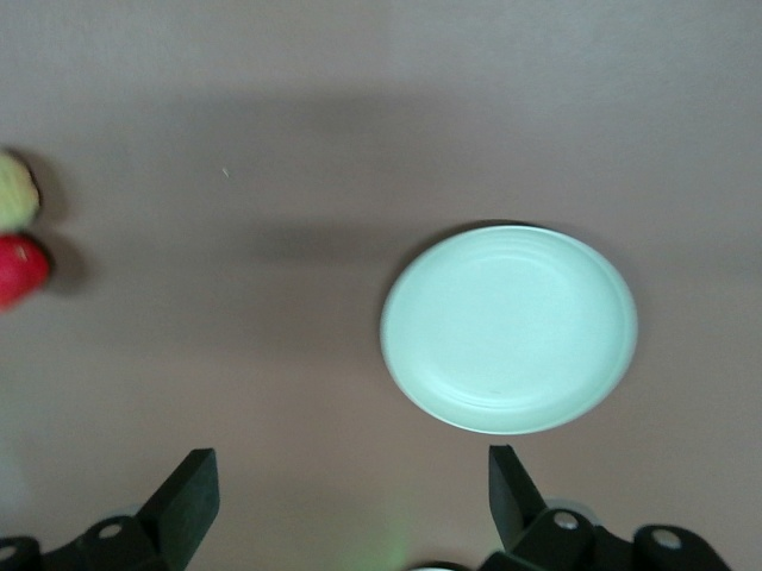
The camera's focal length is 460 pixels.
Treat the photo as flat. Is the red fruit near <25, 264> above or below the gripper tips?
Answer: above
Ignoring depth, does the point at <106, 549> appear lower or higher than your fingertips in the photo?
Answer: lower
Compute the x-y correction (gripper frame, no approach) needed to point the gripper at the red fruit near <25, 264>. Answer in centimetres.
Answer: left: 33.6 and up: 4.9
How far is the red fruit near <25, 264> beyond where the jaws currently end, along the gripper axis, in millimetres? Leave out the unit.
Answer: 292
